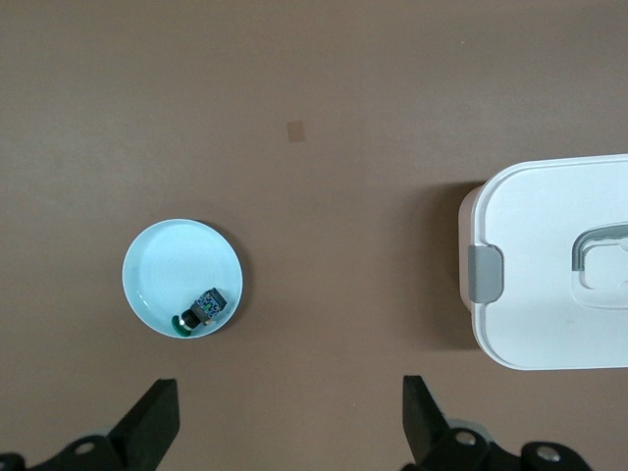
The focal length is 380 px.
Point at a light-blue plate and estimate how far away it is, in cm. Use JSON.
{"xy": [180, 259], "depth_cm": 58.4}
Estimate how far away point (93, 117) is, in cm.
56.4
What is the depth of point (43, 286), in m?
0.604
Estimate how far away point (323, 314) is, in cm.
58.7
